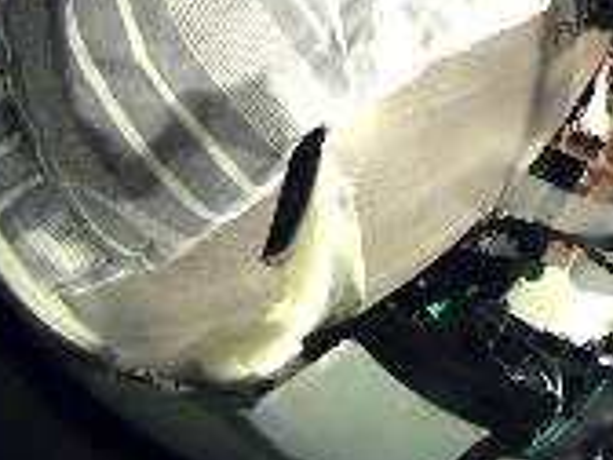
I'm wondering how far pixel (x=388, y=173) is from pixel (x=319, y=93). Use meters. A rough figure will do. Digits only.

0.13

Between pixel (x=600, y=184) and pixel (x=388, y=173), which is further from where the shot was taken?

pixel (x=600, y=184)

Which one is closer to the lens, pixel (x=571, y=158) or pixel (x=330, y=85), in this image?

pixel (x=330, y=85)

